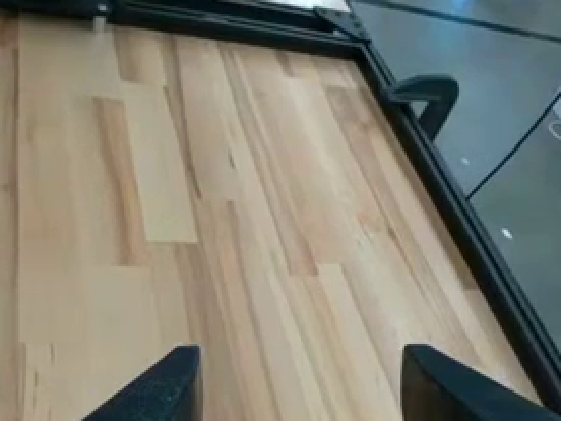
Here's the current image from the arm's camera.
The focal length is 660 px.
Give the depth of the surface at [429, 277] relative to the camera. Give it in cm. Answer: Approx. 58.1 cm
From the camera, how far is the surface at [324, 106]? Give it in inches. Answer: Approx. 28.6 in
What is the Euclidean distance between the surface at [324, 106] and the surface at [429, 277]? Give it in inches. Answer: Approx. 9.4 in
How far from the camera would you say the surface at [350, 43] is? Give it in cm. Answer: Approx. 81.6 cm
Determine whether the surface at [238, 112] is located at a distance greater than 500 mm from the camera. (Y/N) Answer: Y
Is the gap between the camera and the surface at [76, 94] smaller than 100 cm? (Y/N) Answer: Y
